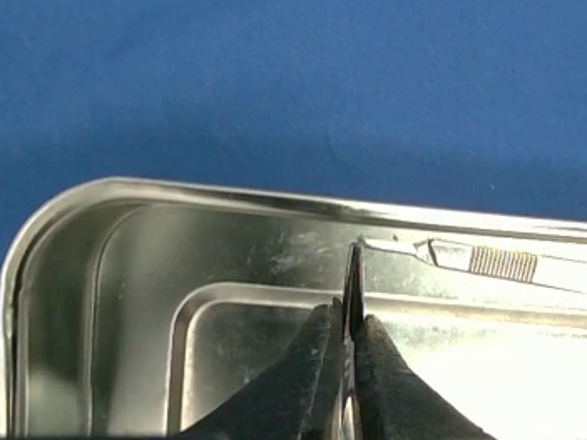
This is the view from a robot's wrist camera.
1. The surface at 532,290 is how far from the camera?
~19.7 cm
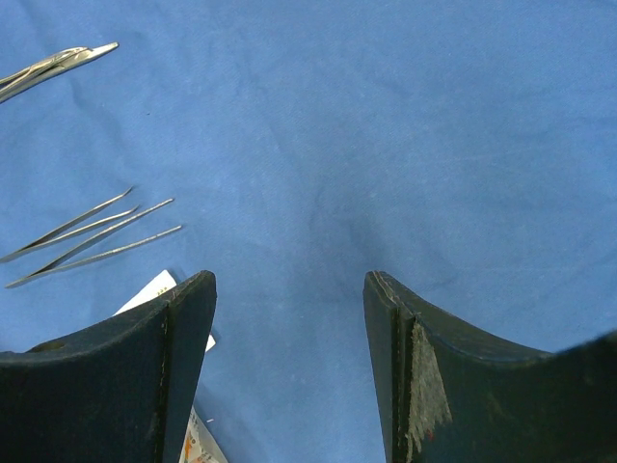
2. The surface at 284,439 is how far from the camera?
~23.8 cm
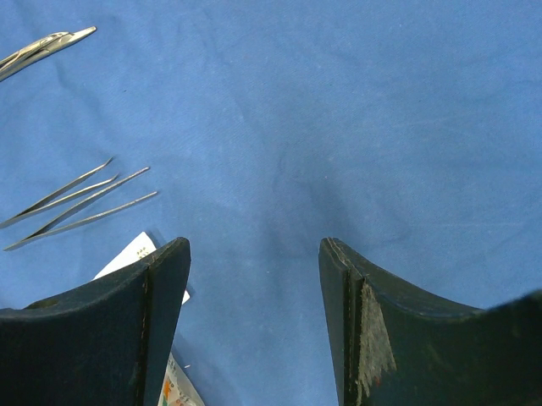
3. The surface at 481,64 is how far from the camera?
~21.1 cm
